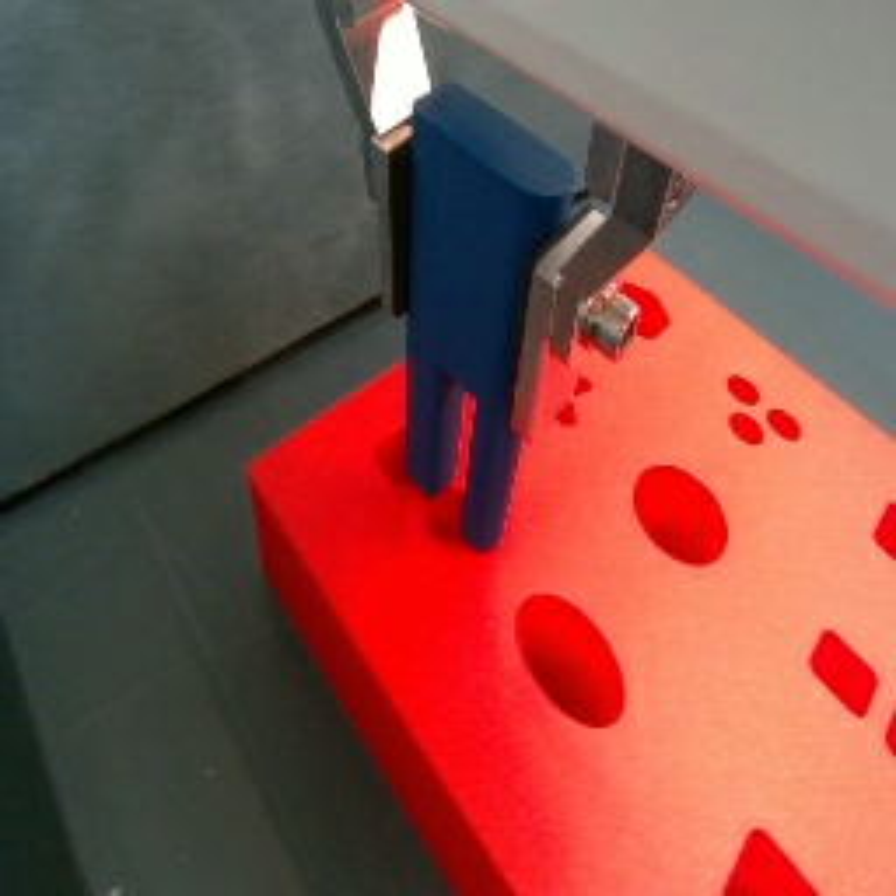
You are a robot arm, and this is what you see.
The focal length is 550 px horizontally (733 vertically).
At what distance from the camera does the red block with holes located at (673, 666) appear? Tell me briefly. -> Somewhere near 0.171 m.
